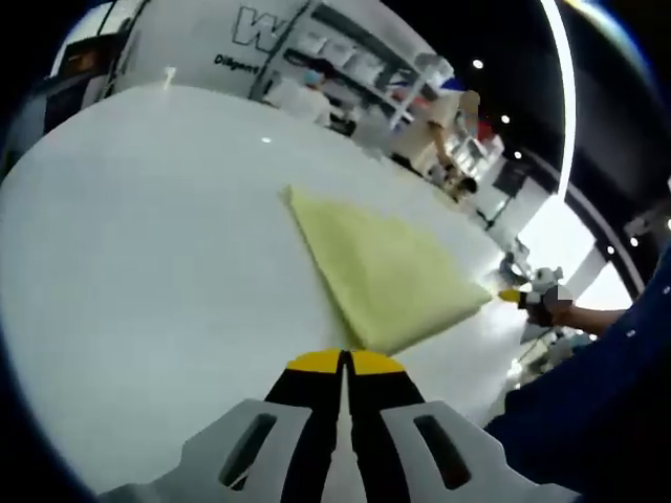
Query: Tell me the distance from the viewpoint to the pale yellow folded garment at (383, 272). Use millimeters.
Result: Looking through the camera, the pale yellow folded garment at (383, 272) is about 260 millimeters away.
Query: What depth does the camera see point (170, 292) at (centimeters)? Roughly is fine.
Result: The camera sees point (170, 292) at a depth of 11 centimeters.
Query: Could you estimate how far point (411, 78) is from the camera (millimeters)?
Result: Relative to the camera, point (411, 78) sits at a depth of 2150 millimeters.
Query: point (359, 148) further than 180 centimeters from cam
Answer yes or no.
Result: no
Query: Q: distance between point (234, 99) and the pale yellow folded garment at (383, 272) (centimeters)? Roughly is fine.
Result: As the crow flies, point (234, 99) to the pale yellow folded garment at (383, 272) is 89 centimeters.
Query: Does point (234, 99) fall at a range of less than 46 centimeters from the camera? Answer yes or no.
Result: no
